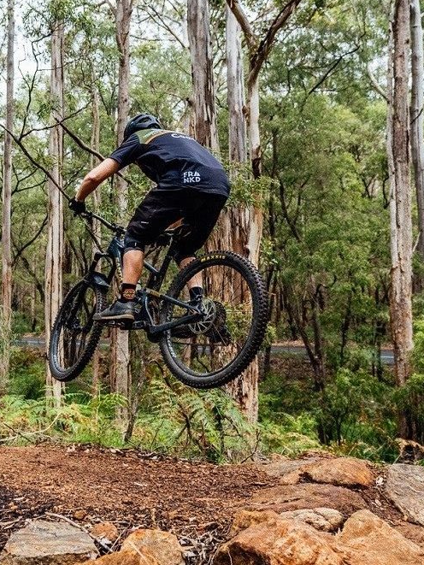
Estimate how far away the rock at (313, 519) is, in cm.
338.4
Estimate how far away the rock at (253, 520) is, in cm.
334.4
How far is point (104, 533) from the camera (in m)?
3.385
